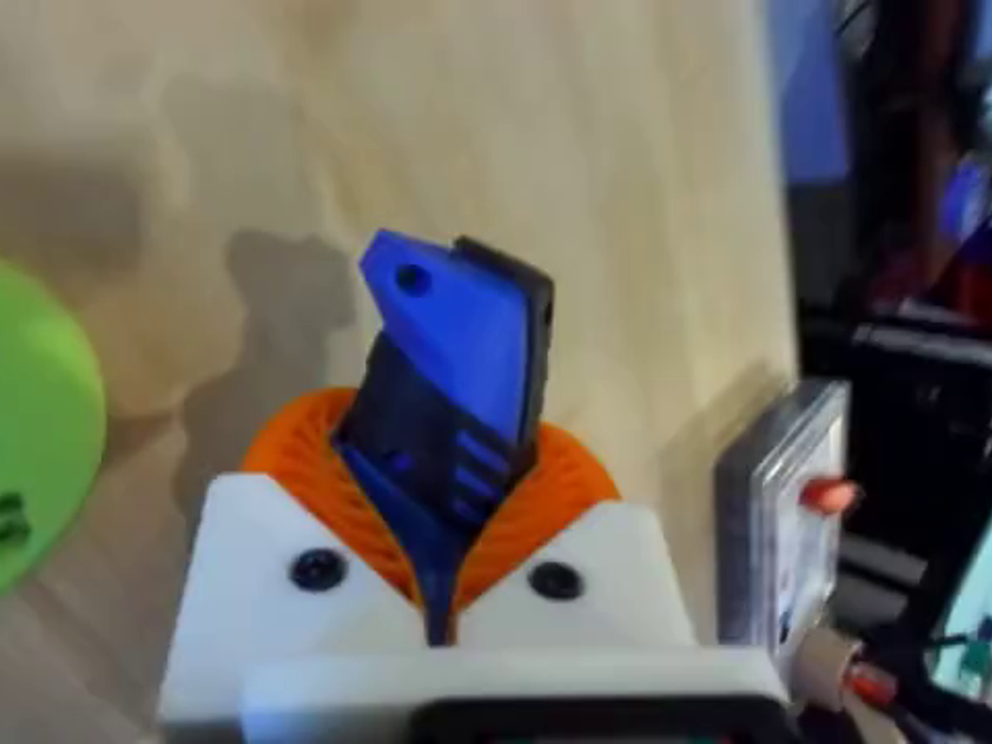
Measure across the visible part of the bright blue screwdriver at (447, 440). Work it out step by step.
Physical size ≈ 4.5 cm
Opposite edges: (340, 424), (534, 453)
Size in the image = √((534 - 340)² + (453 - 424)²) = 196 px
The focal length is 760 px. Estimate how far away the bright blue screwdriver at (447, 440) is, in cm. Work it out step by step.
Depth = focal length × physical size / size in the image = 760 × 4.5 / 196 = 17.4 cm
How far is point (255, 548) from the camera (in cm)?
13.8
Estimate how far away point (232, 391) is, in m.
0.219
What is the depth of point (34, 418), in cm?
16.2
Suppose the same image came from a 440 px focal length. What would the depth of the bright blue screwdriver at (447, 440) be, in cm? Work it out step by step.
Depth = focal length × physical size / size in the image = 440 × 4.5 / 196 = 10.1 cm
